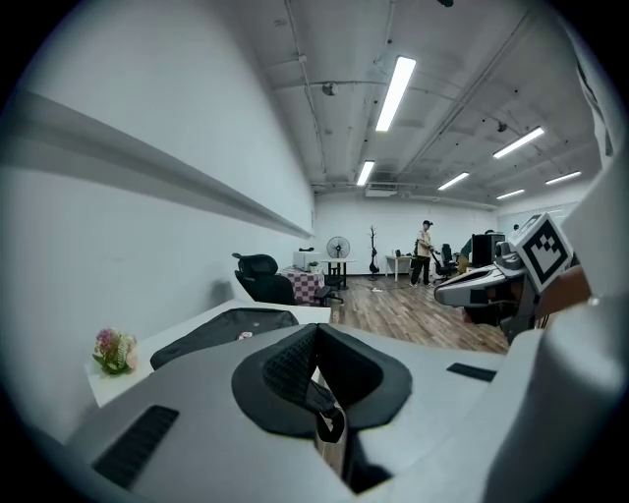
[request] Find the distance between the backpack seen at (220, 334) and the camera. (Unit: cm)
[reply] about 37.4 cm
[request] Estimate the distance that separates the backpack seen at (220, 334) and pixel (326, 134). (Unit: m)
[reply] about 3.458 m
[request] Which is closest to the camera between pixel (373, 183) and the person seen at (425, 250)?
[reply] the person seen at (425, 250)
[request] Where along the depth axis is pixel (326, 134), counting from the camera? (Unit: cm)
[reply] about 254.3 cm
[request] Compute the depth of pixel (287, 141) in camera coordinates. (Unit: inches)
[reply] about 83.7 in
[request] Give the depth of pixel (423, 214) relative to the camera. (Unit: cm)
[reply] about 469.4 cm
